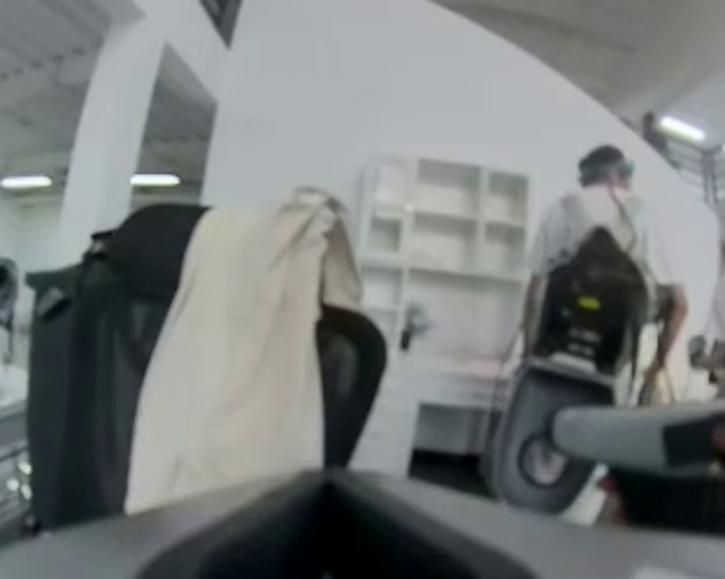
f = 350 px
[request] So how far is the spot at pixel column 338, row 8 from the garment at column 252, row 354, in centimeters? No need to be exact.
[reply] About 298 cm apart.
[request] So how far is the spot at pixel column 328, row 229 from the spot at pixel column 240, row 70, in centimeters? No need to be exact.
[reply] About 257 cm apart.
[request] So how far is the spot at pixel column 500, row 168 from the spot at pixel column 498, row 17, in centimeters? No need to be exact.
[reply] About 519 cm apart.
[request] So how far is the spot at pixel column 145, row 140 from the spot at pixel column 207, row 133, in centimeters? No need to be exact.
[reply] About 83 cm apart.
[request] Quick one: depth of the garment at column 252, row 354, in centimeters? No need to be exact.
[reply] I'd estimate 38 cm.
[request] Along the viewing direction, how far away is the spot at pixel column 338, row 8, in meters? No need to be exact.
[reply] Somewhere near 2.31 m.
